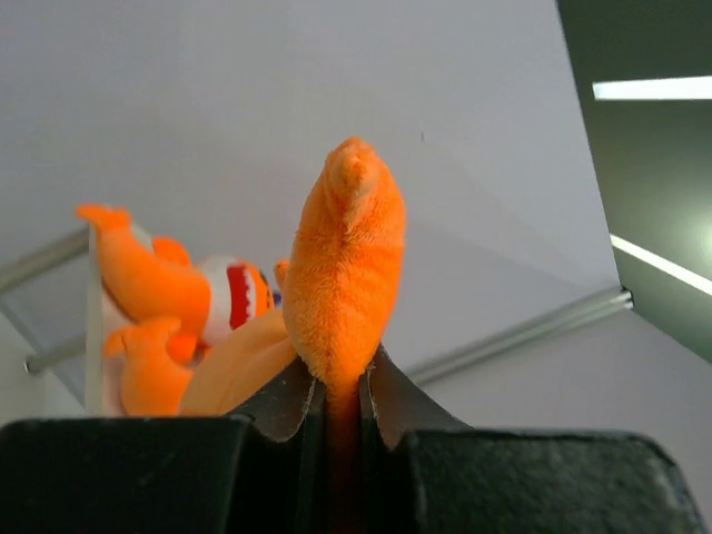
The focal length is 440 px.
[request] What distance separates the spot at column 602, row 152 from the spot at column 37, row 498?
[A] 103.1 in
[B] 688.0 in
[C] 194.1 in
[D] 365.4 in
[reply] A
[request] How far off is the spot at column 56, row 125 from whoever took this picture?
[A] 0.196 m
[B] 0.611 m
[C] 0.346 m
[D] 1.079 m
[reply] B
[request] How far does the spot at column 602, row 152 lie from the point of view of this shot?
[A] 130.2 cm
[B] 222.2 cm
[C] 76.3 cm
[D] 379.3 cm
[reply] B
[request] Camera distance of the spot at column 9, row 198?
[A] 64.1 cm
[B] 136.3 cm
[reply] A
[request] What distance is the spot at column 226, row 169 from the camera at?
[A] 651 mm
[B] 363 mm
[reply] A
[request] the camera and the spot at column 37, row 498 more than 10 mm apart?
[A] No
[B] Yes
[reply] B
